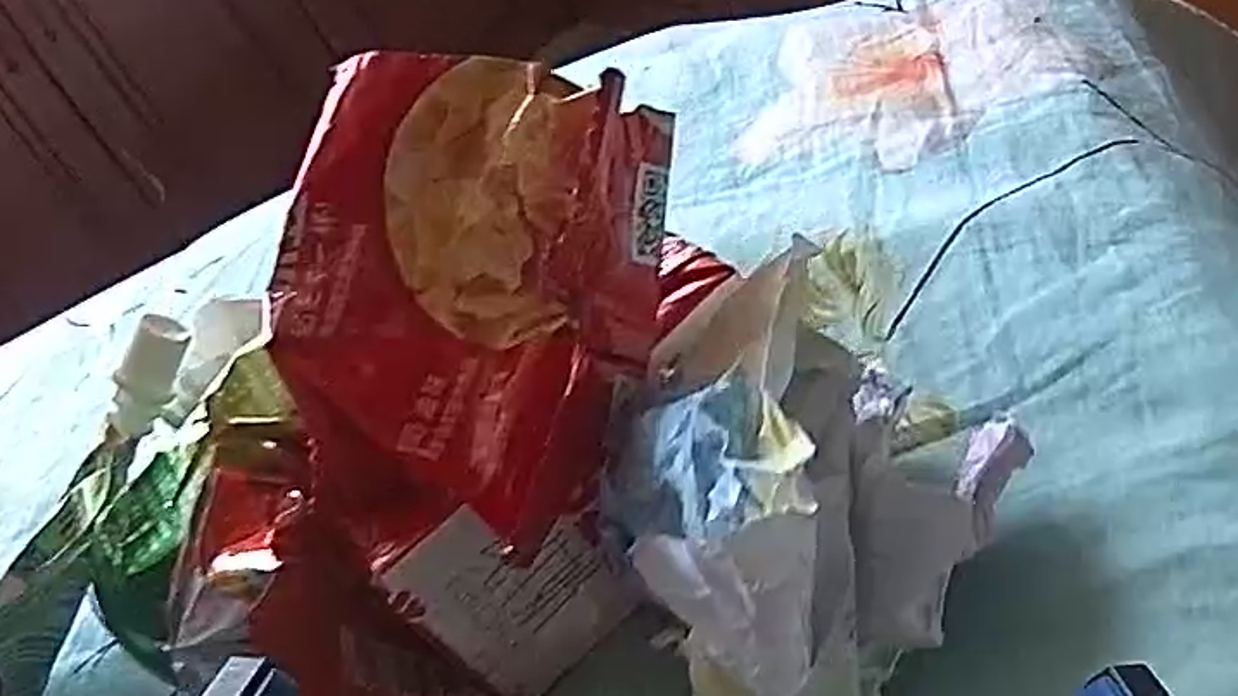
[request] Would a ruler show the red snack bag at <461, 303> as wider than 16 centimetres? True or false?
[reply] false
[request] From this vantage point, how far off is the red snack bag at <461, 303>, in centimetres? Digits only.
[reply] 17.0
